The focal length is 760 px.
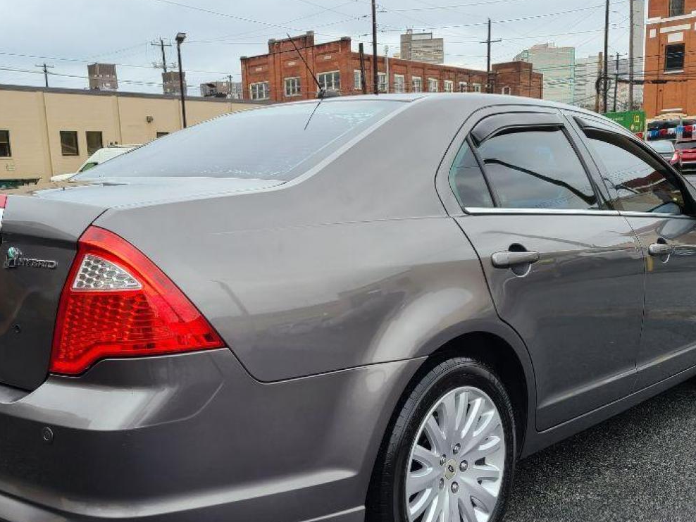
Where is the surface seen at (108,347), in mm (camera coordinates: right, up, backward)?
(-579, -210, -1823)

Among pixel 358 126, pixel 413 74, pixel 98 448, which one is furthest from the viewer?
pixel 413 74

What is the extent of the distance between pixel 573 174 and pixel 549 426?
3.48 ft

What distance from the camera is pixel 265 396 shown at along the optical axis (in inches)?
76.0

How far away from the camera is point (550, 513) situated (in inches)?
115

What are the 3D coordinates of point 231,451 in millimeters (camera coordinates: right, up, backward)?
(-294, -479, -1894)

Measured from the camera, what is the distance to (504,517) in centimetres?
275

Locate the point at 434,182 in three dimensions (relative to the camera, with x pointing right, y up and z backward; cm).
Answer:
(29, 26, -255)

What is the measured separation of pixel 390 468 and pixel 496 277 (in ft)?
2.48

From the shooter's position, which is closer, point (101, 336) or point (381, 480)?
point (101, 336)

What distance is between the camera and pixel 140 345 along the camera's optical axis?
5.95ft

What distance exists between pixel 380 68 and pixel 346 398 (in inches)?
2817

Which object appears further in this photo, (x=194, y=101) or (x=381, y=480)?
(x=194, y=101)

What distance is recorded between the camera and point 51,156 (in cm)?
3783

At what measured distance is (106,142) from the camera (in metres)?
40.9

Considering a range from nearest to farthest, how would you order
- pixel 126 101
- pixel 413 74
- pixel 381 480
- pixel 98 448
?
pixel 98 448 < pixel 381 480 < pixel 126 101 < pixel 413 74

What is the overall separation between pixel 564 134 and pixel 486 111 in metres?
0.50

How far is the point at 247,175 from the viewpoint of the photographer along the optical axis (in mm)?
2407

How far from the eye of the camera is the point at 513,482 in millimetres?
3113

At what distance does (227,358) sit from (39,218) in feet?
2.04

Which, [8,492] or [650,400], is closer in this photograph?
[8,492]

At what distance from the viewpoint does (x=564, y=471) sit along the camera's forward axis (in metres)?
3.35

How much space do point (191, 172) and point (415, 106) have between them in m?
0.83
